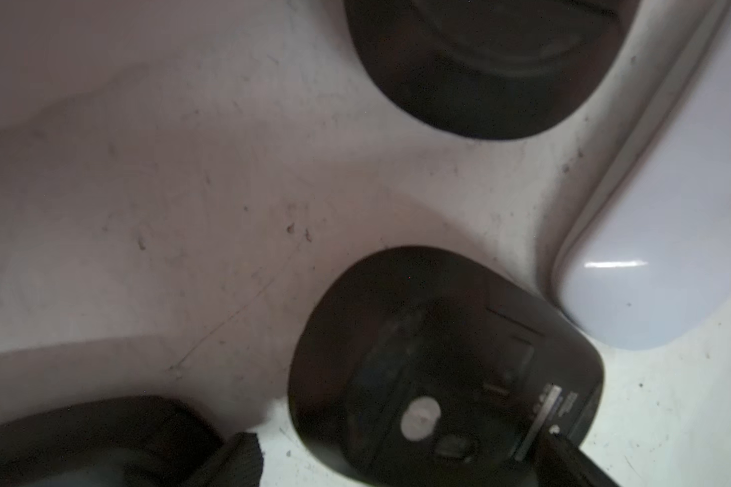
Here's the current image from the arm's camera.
Query: If the upturned black mouse at (438,374) rolls and bumps the white mouse at (723,167), does the white mouse at (723,167) get pushed right or left as the camera sees it?
[A] left
[B] right
Result: [B] right
Query: To keep a tool well away from the upturned black mouse at (438,374), on which side of the white mouse at (723,167) should it wait, left or right in the image?
[A] right
[B] left
Result: [A] right
